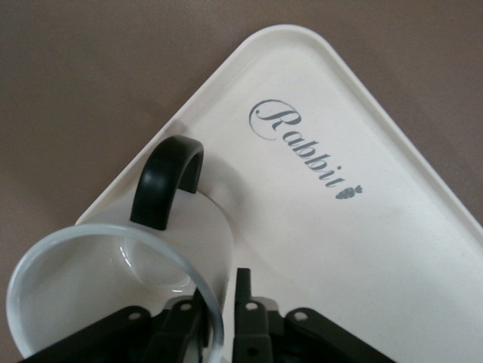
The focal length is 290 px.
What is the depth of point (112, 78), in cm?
18.3
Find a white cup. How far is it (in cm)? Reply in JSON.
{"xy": [96, 268], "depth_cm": 17.0}
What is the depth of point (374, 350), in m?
0.092
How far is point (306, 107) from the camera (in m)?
0.177
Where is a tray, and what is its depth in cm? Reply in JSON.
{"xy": [351, 232], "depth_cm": 19.6}
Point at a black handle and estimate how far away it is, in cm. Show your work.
Position in the image: (173, 165)
Opposite edges: (153, 228), (184, 136)
Size in pixels = √((184 − 153)² + (228 − 136)²) = 97 px
Physical size ≈ 4.4 cm
Depth = focal length × physical size / size in pixels = 290 × 4.4 / 97 = 13.2 cm
